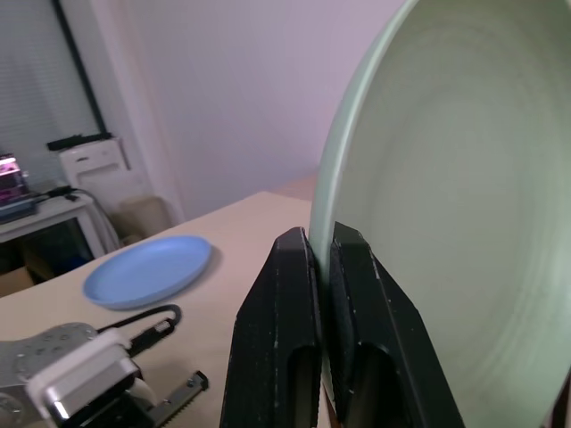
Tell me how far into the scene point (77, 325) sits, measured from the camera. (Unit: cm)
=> around 25.4 cm
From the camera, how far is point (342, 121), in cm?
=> around 7.6 cm
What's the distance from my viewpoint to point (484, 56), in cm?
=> around 13.2 cm
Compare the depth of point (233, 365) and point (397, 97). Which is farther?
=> point (397, 97)
